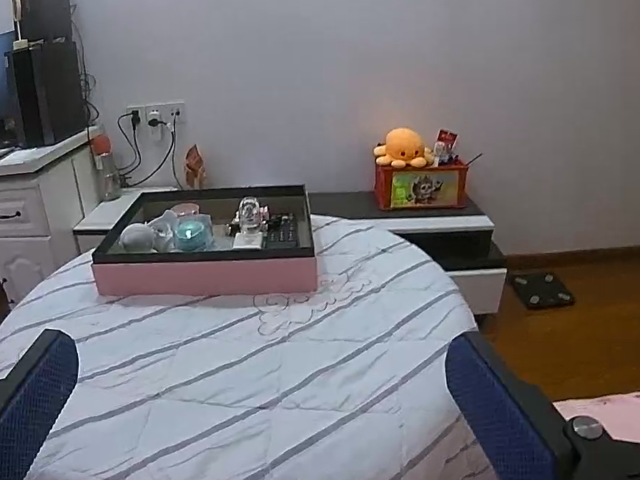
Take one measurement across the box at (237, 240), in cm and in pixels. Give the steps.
Real size ≈ 30.9 cm
Edges: (99, 246), (312, 238)
Apparent size = sqrt((312 - 99)^2 + (246 - 238)^2) = 213 px
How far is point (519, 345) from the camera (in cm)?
131.7
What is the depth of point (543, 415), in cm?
6.9
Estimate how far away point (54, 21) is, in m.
1.41
